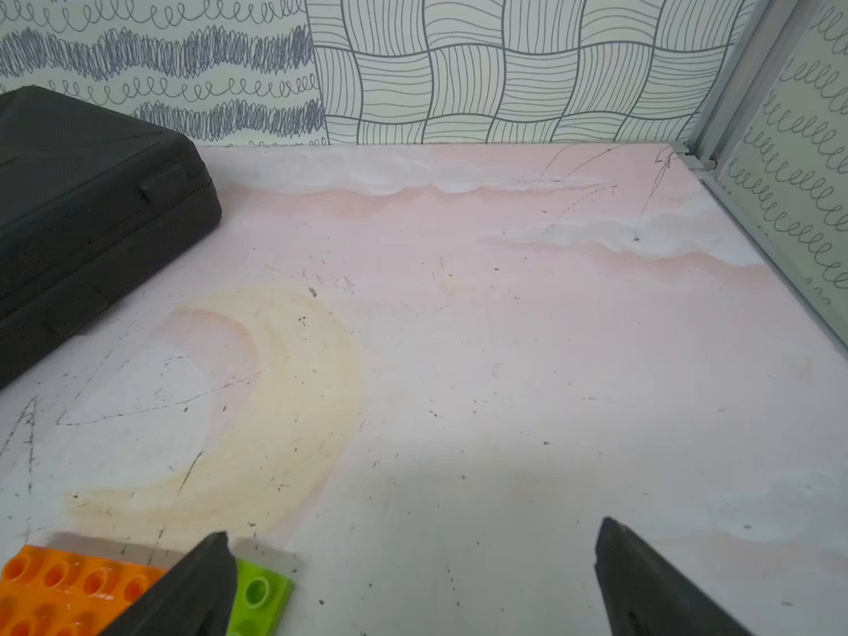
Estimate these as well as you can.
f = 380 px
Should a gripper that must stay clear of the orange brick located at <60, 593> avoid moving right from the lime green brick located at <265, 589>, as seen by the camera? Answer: No.
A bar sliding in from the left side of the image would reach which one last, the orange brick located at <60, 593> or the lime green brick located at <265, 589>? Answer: The lime green brick.
